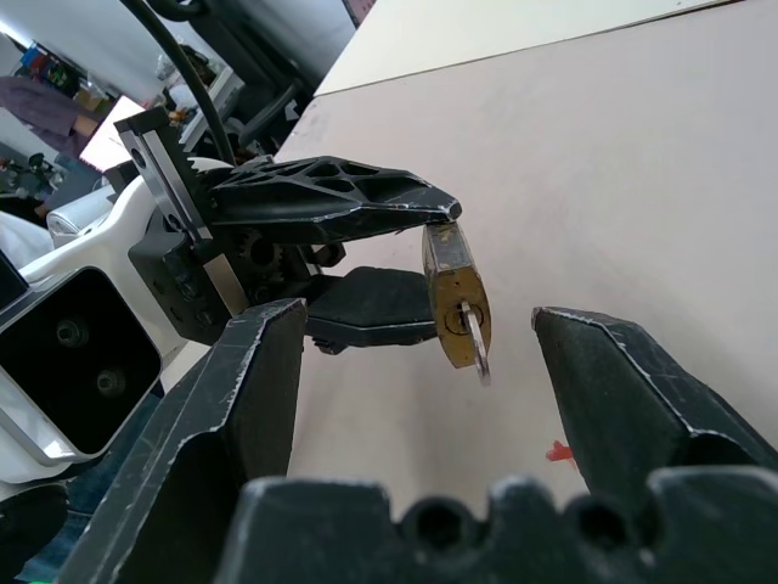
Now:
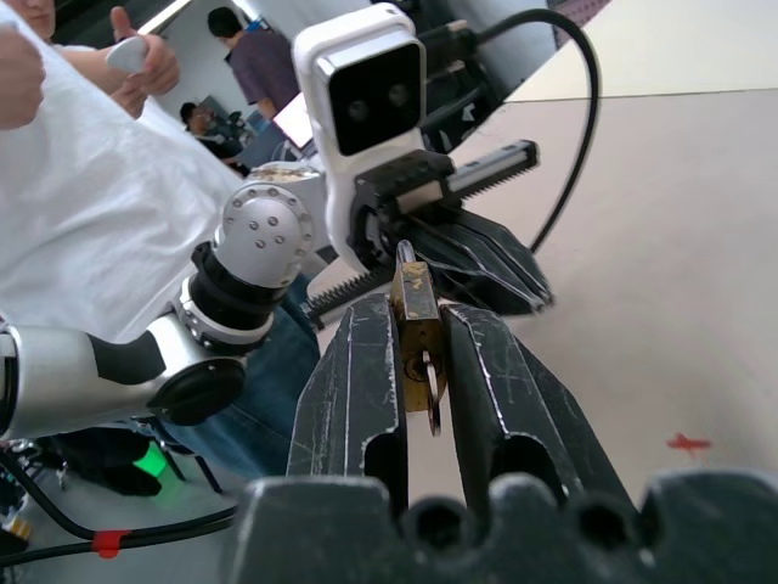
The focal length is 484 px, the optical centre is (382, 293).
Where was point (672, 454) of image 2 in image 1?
[555, 469]
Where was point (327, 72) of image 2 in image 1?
out of view
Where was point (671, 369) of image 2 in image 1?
[531, 366]
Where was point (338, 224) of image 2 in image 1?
hidden
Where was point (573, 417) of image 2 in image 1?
on the gripper
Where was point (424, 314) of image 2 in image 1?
moved
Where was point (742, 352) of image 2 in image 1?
hidden
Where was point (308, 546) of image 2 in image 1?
on the gripper
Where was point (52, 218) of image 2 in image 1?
out of view
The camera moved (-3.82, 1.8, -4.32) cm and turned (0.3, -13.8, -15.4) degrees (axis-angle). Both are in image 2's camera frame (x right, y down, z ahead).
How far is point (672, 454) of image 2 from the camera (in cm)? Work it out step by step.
Same point in image 1: (555, 469)
Lens distortion: small
Corrected for the turn = (555, 469) rotated by (-0.3, 13.8, 15.4) degrees = (638, 553)
Disparity in y = 553 - 454 = 99 px
Pixels from centre = 553 - 293 = 260 px
Depth = (focal length · move down - pixels from centre · move ahead) / disparity = (484 · 1.8 - 260 · (-4.32)) / 99 = (871.2 - (-1123.2)) / 99 = 1994.4 / 99 = 20.1 cm
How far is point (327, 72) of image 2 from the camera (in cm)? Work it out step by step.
Same point in image 1: out of view, so can't triangulate
Depth by eye ≈ 17.6 cm
